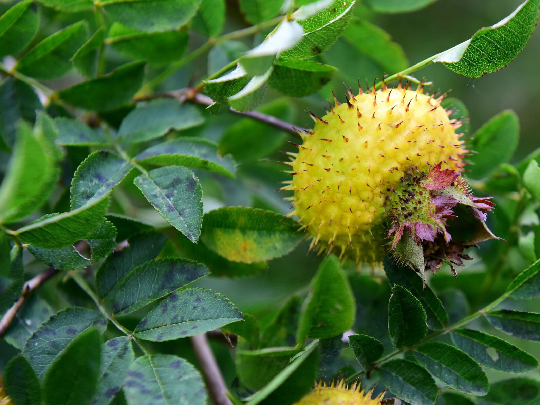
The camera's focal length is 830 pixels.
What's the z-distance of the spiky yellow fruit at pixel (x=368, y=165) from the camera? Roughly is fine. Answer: The spiky yellow fruit at pixel (x=368, y=165) sits about 16 centimetres away.
